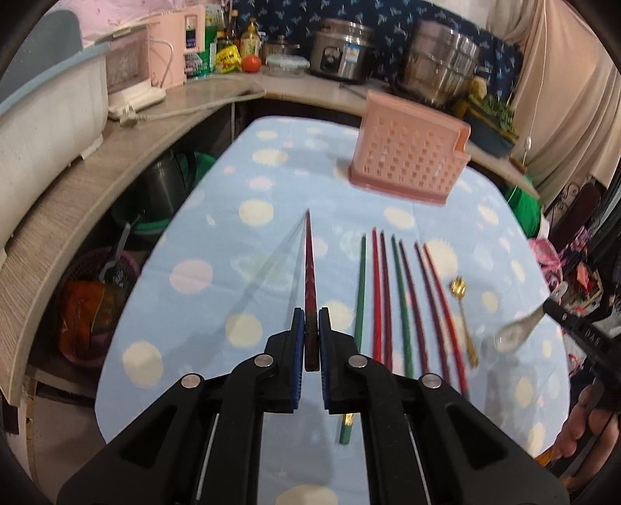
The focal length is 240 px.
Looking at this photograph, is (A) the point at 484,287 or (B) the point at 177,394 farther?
(A) the point at 484,287

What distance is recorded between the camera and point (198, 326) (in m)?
0.200

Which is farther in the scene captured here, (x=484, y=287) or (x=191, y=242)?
(x=484, y=287)

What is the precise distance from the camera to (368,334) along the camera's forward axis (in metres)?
0.223

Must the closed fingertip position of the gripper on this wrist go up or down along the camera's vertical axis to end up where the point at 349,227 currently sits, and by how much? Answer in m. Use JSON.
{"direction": "up", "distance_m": 0.067}

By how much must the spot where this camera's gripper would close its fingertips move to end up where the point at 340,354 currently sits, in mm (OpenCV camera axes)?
(11, 2, -50)

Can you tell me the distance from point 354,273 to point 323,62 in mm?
817

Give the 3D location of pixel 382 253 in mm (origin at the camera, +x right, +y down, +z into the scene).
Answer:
(89, 2, 289)

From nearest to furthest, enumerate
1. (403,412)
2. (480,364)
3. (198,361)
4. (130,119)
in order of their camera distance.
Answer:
(403,412) → (198,361) → (480,364) → (130,119)

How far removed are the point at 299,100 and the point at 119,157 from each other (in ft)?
1.559

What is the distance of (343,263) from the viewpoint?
0.892 feet

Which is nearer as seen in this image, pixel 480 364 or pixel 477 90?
pixel 480 364

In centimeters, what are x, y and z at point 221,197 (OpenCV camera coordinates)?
(-12.4, -7.5, 30.8)

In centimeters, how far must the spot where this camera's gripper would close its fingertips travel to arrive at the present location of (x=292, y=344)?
4.6

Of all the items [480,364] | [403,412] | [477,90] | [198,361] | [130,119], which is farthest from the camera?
[477,90]

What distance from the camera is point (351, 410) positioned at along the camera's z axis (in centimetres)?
6.2

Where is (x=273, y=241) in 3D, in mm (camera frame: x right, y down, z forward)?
(-44, -12, 276)

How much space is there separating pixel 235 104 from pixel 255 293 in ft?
2.042

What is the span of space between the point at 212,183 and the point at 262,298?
0.663ft

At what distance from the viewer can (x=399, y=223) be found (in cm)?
32.9

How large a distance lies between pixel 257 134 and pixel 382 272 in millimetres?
370

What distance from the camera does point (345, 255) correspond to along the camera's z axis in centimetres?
27.9

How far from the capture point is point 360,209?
334mm

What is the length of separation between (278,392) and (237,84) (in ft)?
2.143

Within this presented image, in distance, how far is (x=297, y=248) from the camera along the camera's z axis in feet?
0.903

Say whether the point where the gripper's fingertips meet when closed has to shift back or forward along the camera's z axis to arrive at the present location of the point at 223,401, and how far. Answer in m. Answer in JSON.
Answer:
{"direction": "back", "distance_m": 0.078}

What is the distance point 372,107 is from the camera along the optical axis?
0.271m
